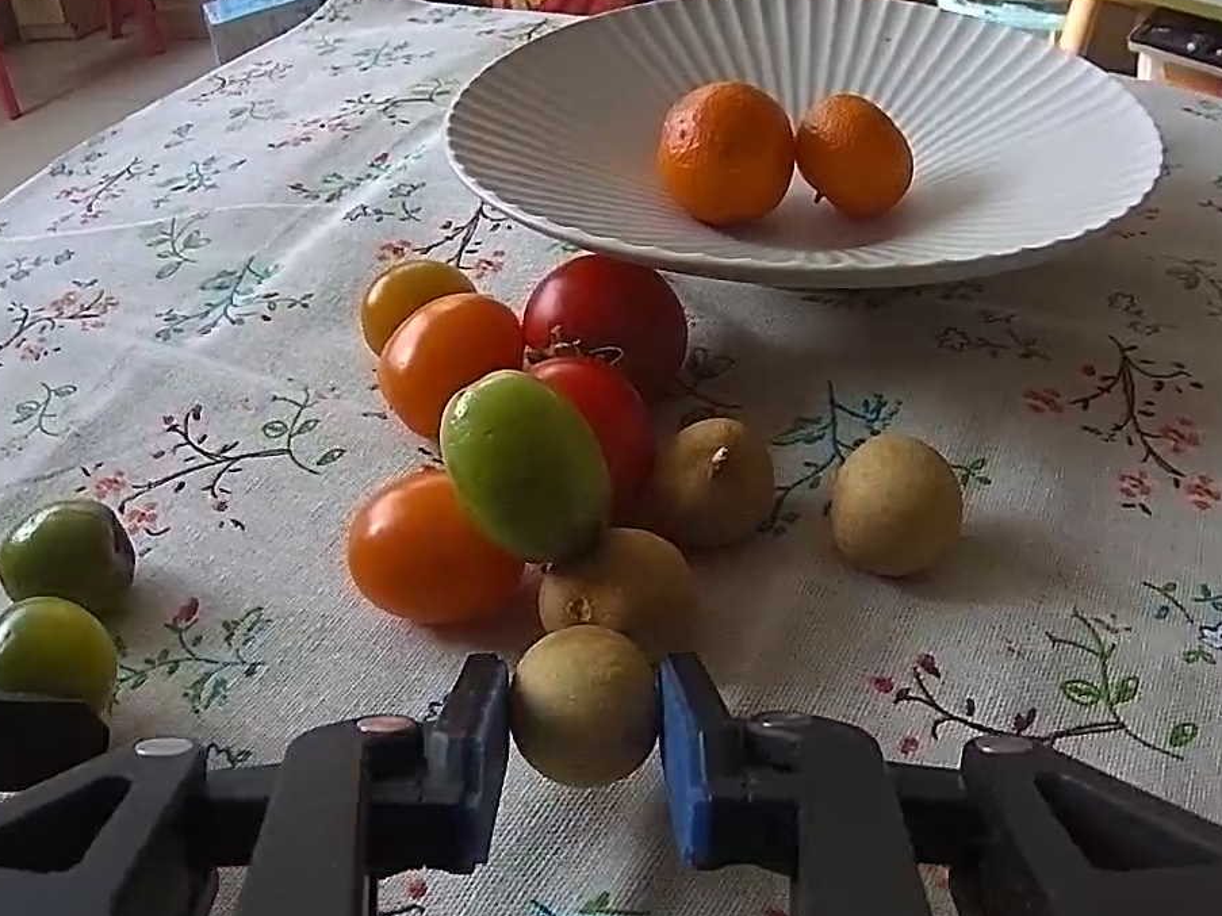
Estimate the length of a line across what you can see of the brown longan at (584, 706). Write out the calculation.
True size ≈ 2.2 cm
Edge pixels: (584, 627), (584, 788)
Apparent size = 788 - 627 = 161 px
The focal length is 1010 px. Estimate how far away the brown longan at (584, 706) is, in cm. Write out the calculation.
Distance from the camera = focal length · true size / apparent size = 1010 · 2.2 / 161 = 13.8 cm
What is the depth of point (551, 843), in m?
0.160
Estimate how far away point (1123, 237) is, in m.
0.281
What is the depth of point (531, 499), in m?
0.170
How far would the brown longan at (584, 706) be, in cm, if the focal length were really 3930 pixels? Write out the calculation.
Distance from the camera = focal length · true size / apparent size = 3930 · 2.2 / 161 = 53.7 cm
